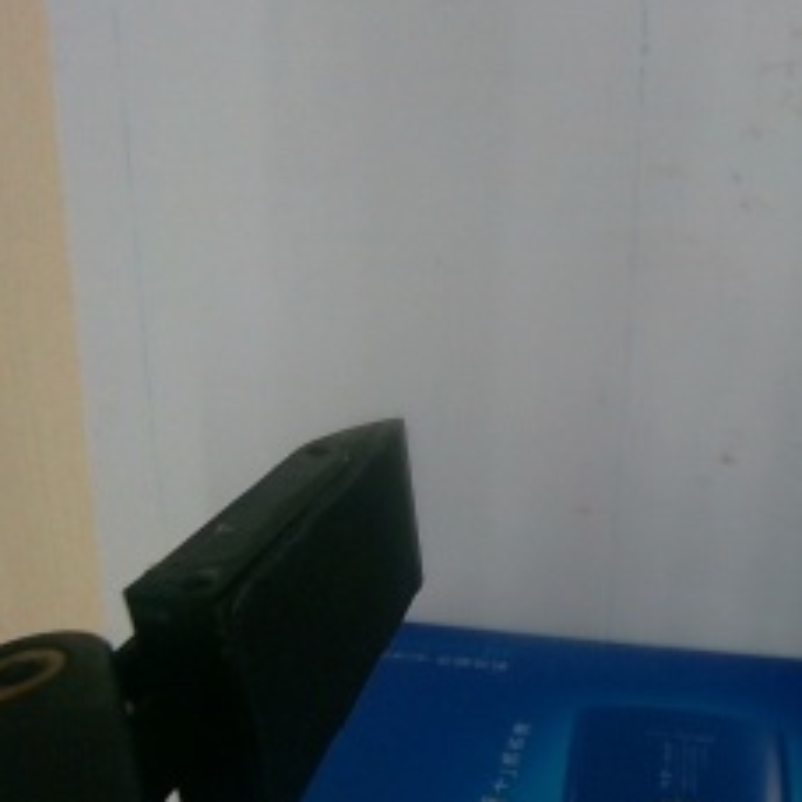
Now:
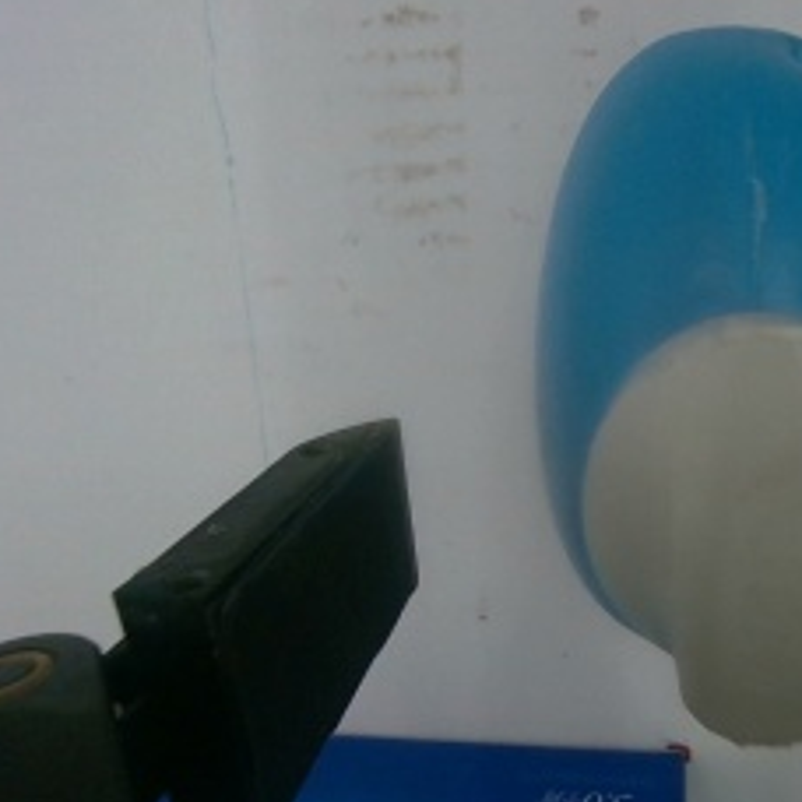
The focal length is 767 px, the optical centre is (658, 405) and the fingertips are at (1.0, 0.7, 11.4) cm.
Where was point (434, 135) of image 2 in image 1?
out of view
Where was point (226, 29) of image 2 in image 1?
out of view
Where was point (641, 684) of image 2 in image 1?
out of view
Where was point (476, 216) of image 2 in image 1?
out of view
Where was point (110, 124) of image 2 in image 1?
[528, 7]
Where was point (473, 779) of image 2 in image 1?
out of view
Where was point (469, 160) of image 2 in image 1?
out of view
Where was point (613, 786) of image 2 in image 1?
out of view
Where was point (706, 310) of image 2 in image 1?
out of view
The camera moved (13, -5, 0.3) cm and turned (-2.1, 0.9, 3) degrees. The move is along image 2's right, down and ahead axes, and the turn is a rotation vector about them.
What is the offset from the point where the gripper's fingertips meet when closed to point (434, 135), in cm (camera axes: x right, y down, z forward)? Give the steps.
Same point in image 1: out of view, so can't triangulate
Estimated depth: about 25.4 cm
Right of the camera = (x - centre x) * depth / focal length = (434 - 658) * 25.4 / 767 = -7.4 cm
Down from the camera = (y - centre y) * depth / focal length = (135 - 405) * 25.4 / 767 = -8.9 cm
Offset = (right, down, depth) - fingertips = (-7.4, -8.9, 25.4) - (1.0, 0.7, 11.4) = (-8.4, -9.6, 14.0) cm
Between the fingers? no
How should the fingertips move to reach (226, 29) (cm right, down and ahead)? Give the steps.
Same point in image 1: out of view, so can't triangulate
Estimated depth: about 24.7 cm
Right of the camera: about -14.1 cm
Down from the camera: about -12.3 cm
Offset = (right, down, depth) - fingertips = (-14.1, -12.3, 24.7) - (1.0, 0.7, 11.4) = (-15.1, -13.0, 13.3) cm
Between the fingers? no
